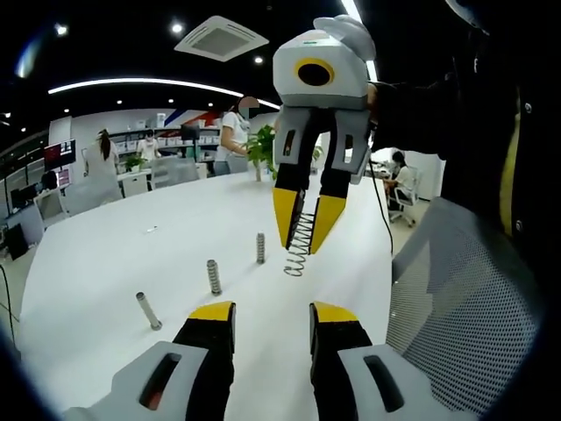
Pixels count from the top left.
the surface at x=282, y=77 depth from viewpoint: 0.11 m.
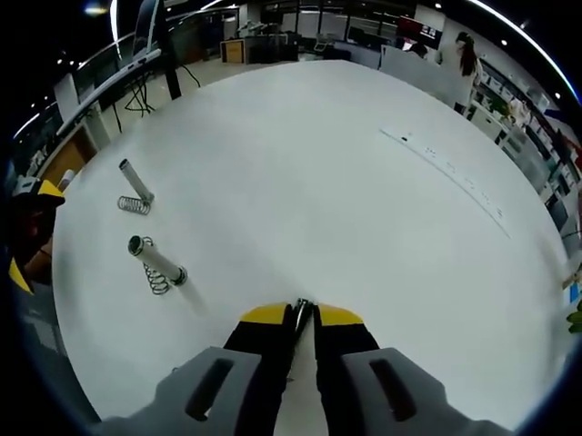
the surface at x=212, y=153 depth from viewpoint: 0.21 m.
